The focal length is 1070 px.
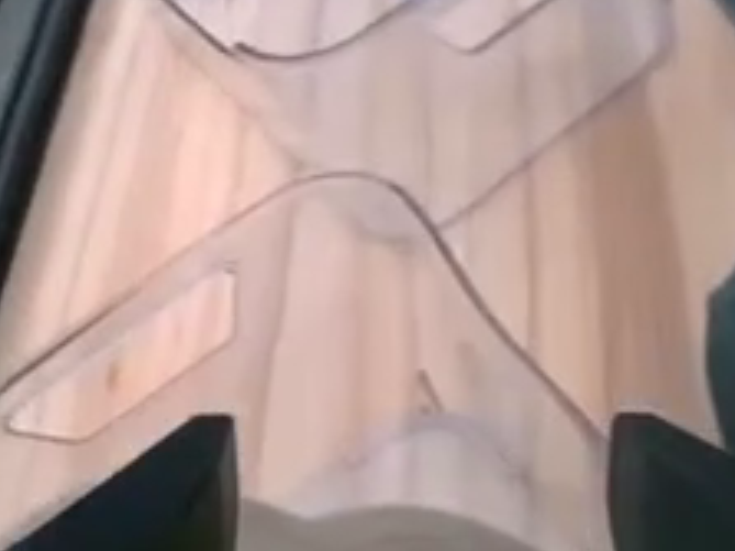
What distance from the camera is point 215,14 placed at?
0.52m

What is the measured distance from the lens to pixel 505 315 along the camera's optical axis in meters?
0.36

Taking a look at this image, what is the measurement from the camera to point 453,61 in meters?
0.45

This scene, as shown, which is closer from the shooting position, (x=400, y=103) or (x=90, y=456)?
(x=90, y=456)

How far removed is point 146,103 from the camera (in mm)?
492

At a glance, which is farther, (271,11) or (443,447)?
(271,11)

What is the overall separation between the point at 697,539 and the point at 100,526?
0.153 feet

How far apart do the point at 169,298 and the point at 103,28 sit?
0.615ft

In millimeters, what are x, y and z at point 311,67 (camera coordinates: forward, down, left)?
(471, -91, 25)

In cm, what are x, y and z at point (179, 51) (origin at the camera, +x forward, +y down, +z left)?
(50.7, -10.7, 9.0)

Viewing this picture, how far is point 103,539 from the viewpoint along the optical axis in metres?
0.08

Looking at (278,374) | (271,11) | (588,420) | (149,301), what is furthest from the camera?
(271,11)

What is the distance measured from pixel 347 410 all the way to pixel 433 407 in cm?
3.0

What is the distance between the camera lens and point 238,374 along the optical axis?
38.7 cm

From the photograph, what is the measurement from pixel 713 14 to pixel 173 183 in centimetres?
22.9

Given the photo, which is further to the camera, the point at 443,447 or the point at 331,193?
the point at 331,193

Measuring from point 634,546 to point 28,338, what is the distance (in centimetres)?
37.0

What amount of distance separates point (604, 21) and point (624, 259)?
0.383 feet

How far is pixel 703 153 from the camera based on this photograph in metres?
0.38

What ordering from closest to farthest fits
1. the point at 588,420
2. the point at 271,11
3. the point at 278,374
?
the point at 588,420
the point at 278,374
the point at 271,11

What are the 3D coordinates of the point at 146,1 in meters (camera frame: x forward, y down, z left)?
(0.539, -0.139, 0.113)

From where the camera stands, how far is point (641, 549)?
97mm

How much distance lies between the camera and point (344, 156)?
0.43m
